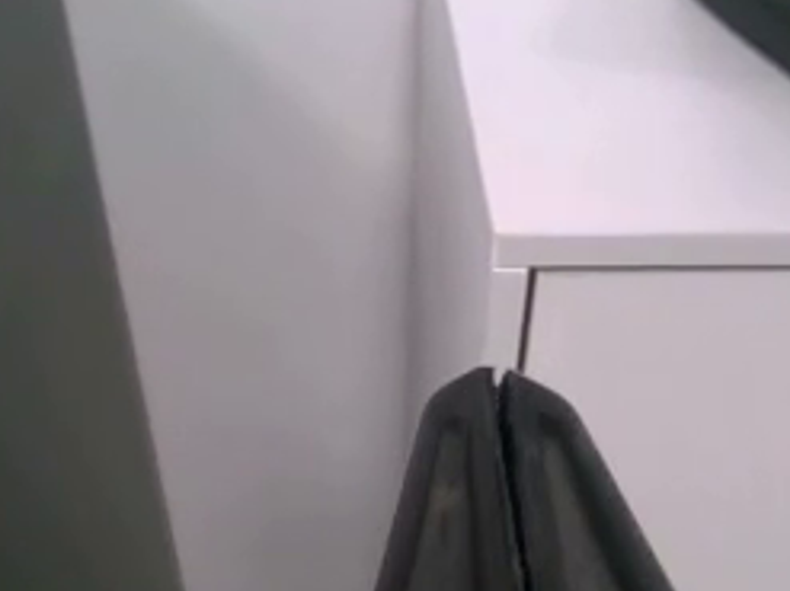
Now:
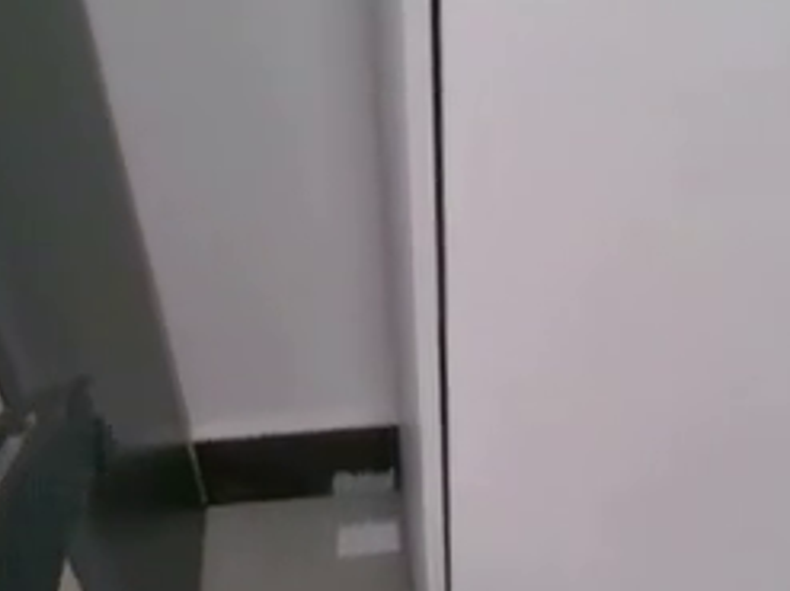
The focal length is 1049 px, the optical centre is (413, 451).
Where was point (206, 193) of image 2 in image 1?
[243, 569]
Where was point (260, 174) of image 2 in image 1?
[292, 560]
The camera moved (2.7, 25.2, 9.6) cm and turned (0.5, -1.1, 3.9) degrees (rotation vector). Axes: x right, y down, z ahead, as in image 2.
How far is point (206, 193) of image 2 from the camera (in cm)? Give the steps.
Match in image 1: (243, 569)
Lens distortion: small
With the camera's turn undone = (243, 569) rotated by (-0.5, 1.1, -3.9) degrees = (272, 589)
Disparity in y = 589 − 193 = 396 px
Pixels from centre = 589 − 451 = 138 px
Depth = (focal length × move down − pixels from centre × move ahead) ÷ disparity = (1049 × 25.2 − 138 × 9.6) ÷ 396 = (26434.8 − 1324.8) ÷ 396 = 25110 ÷ 396 = 63.4 cm
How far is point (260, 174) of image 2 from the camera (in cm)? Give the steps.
Match in image 1: (292, 560)
Lens distortion: small
With the camera's turn undone = (292, 560) rotated by (-0.5, 1.1, -3.9) degrees = (320, 576)
Disparity in y = 576 − 174 = 402 px
Pixels from centre = 576 − 451 = 125 px
Depth = (focal length × move down − pixels from centre × move ahead) ÷ disparity = (1049 × 25.2 − 125 × 9.6) ÷ 402 = (26434.8 − 1200) ÷ 402 = 25234.8 ÷ 402 = 62.8 cm
